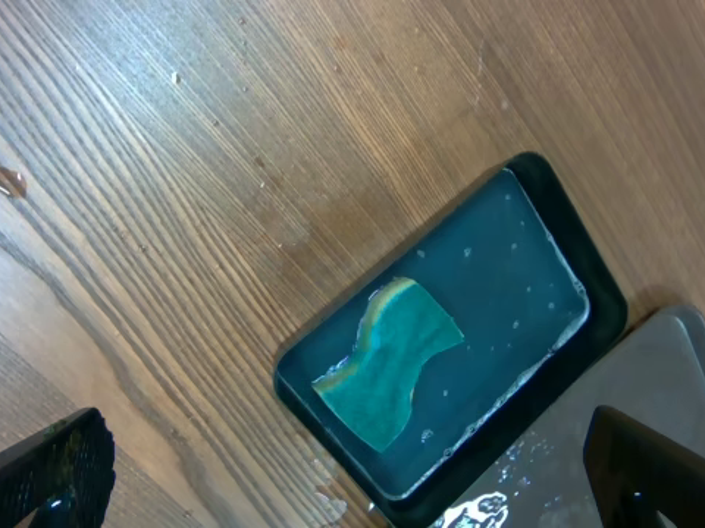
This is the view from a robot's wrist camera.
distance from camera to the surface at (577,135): 0.43 m.
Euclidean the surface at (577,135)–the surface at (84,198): 0.40 m.
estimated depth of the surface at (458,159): 0.39 m.
